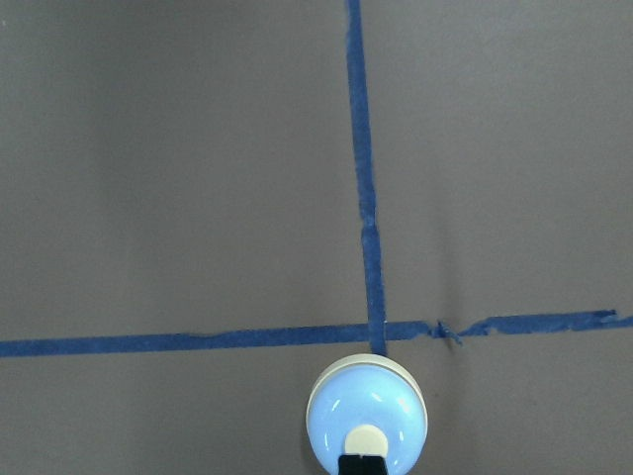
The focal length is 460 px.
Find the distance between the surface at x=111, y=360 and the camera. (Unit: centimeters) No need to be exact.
27 centimeters
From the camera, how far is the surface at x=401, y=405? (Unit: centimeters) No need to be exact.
22 centimeters
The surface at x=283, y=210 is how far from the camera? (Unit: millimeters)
259 millimeters
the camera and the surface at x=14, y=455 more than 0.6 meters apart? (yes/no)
no
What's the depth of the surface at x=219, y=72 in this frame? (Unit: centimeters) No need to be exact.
26 centimeters
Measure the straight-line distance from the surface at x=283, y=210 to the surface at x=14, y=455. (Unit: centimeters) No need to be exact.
22 centimeters
